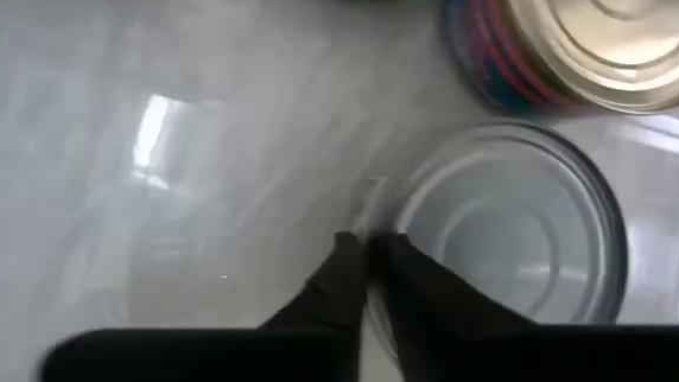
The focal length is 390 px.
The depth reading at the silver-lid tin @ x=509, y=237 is 116 millimeters.
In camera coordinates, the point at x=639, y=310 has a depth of 162 millimeters.
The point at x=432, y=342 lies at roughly 63 millimeters from the camera.
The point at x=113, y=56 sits 121 millimeters from the camera.
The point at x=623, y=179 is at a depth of 159 millimeters.
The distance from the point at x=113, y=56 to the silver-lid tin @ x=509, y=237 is 137 millimeters.
